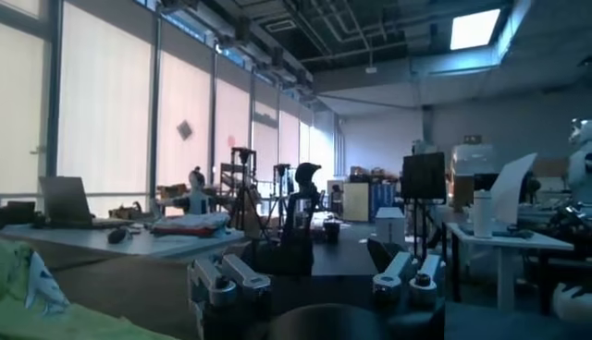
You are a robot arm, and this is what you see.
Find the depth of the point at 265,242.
Looks like 2.20 m.

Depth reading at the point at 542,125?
Around 6.74 m.

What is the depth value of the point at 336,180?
7.55 m, roughly.

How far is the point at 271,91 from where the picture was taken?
I'd say 7.17 m.

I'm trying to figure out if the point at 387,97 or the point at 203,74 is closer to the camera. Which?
Closer: the point at 203,74

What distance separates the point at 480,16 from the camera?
Roughly 4.89 m.

